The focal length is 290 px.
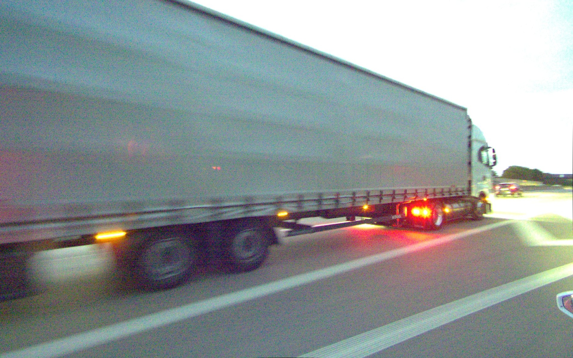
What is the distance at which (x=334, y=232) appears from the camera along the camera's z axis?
27.9 ft

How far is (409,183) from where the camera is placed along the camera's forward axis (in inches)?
312

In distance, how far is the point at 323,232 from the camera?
8432 millimetres

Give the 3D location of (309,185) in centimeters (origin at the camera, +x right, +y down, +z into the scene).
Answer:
(40, 8, 554)

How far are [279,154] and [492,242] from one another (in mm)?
5745

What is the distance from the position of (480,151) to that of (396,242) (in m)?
6.53

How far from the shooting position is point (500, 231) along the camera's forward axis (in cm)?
871

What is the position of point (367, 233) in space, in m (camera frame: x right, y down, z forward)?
(2.19, 1.40, 8.20)

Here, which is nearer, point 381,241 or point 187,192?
point 187,192

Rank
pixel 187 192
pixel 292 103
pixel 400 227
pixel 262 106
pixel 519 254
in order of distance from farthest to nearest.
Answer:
pixel 400 227, pixel 519 254, pixel 292 103, pixel 262 106, pixel 187 192

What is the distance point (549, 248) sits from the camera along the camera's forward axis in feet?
21.2

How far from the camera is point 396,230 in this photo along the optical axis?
313 inches

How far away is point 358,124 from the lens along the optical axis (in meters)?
6.64

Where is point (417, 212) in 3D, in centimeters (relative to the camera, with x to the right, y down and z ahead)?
(374, 86, 850)

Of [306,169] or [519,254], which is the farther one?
[519,254]

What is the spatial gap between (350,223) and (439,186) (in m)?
4.23

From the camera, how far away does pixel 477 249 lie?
250 inches

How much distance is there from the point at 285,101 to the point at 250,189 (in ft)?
5.46

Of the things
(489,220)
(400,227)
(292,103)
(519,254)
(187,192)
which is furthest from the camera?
(489,220)

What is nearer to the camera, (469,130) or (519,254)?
(519,254)

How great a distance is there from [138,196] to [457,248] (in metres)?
6.36

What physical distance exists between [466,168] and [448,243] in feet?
15.3

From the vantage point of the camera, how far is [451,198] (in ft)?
32.6
